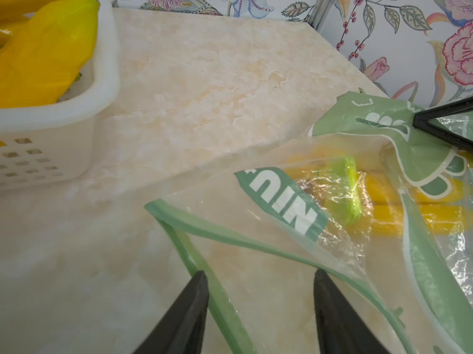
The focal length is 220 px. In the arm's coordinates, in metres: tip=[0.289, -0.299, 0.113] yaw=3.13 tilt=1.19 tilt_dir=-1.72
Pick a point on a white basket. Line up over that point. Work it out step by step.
White basket: pixel (28, 146)
Where the gripper would land: (220, 314)
Offset right in the picture ~ -0.136 m
Offset up in the picture ~ 0.066 m
Picture right, in the arm's axes = (cos(yaw), sin(yaw)) = (cos(3.13), sin(3.13)) = (-1.000, 0.012)
Picture up, in the arm's axes = (-sin(yaw), cos(yaw)) = (-0.012, -1.000)
Move = offset right * picture right + offset up * picture up = -0.136 * (-1.000, 0.012) + 0.066 * (-0.012, -1.000) = (0.135, -0.068) m
Target = tip + move = (0.289, -0.299) + (0.135, -0.068) = (0.424, -0.367) m
Distance to move = sqrt(0.135**2 + (-0.068)**2) = 0.151 m
Lined up to begin with (within 0.02 m)? 0.151 >= 0.02, so no
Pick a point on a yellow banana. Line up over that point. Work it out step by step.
Yellow banana: pixel (33, 70)
Where the gripper would land: (220, 314)
Offset right in the picture ~ -0.139 m
Offset up in the picture ~ 0.095 m
Picture right, in the arm's axes = (cos(yaw), sin(yaw)) = (cos(3.13), sin(3.13)) = (-1.000, 0.012)
Picture up, in the arm's axes = (-sin(yaw), cos(yaw)) = (-0.012, -1.000)
Move = offset right * picture right + offset up * picture up = -0.139 * (-1.000, 0.012) + 0.095 * (-0.012, -1.000) = (0.138, -0.097) m
Target = tip + move = (0.289, -0.299) + (0.138, -0.097) = (0.427, -0.396) m
Distance to move = sqrt(0.138**2 + (-0.097)**2) = 0.169 m
Lined up to begin with (within 0.02 m)? 0.169 >= 0.02, so no
